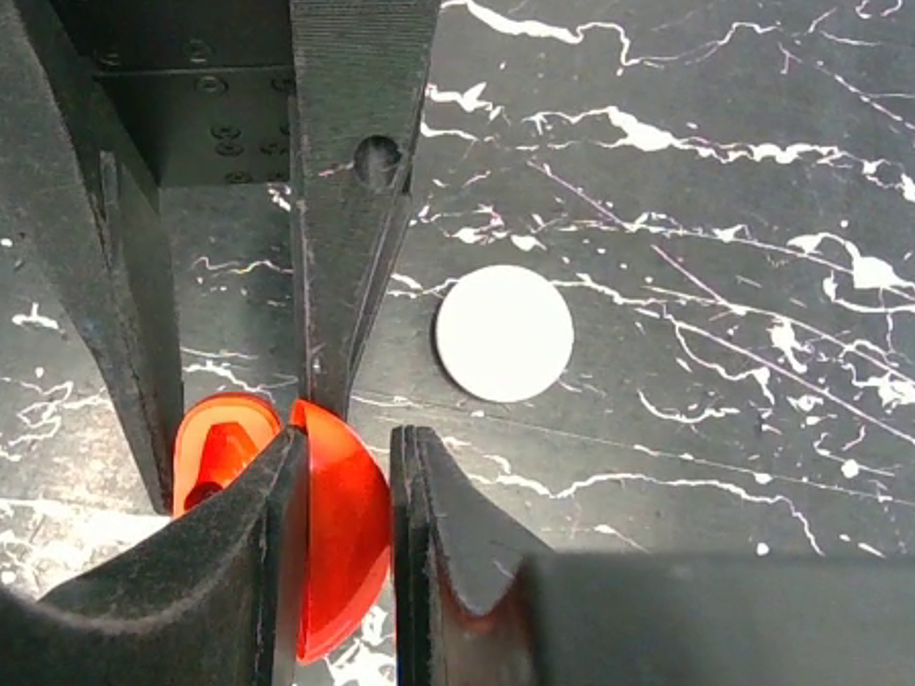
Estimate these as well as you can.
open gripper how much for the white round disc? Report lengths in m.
About 0.051 m across.
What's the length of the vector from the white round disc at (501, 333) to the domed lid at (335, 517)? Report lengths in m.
Approximately 0.164 m.
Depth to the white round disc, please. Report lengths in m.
Roughly 0.291 m from the viewpoint.
